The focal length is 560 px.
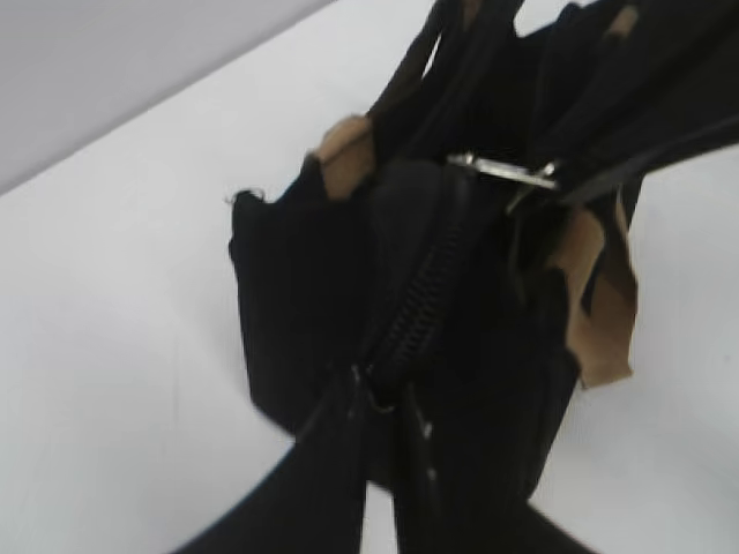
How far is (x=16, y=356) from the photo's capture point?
37.5 centimetres

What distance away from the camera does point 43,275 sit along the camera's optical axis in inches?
16.01

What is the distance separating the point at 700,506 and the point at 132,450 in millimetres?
315

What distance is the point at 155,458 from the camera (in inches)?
13.10

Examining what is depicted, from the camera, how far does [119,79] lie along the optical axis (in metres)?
0.452

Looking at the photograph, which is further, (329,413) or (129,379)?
(129,379)

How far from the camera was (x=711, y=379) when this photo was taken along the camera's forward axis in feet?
1.080

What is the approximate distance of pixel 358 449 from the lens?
86mm

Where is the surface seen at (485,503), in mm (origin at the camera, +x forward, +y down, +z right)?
(72, 31, 14)

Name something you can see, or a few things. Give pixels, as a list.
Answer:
- zipper [423, 307]

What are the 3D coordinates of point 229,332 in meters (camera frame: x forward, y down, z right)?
(0.370, 0.047, -0.094)

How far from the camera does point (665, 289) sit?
14.17 inches

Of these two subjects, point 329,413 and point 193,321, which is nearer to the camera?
point 329,413

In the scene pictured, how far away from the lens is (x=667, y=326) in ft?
1.139

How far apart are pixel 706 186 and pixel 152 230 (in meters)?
0.395

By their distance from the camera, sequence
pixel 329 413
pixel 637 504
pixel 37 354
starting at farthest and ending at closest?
1. pixel 37 354
2. pixel 637 504
3. pixel 329 413

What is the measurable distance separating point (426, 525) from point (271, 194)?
377 millimetres

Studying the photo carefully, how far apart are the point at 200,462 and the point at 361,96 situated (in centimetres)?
30.6
